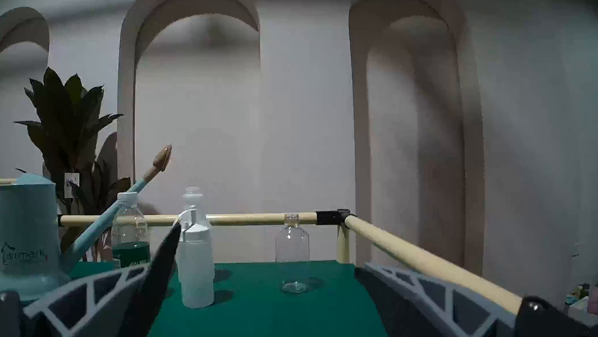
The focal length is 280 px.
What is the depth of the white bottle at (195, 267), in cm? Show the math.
Real size ≈ 16.6 cm
Edges: (190, 203), (199, 307)
Size in pixels = sqrt((199 - 190)^2 + (307 - 203)^2) = 104 px
Distance from the camera = focal length * real size / size in pixels = 280 * 16.6 / 104 = 44.7 cm
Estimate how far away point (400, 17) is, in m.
1.671
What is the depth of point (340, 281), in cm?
53.3
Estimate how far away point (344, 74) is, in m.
1.482
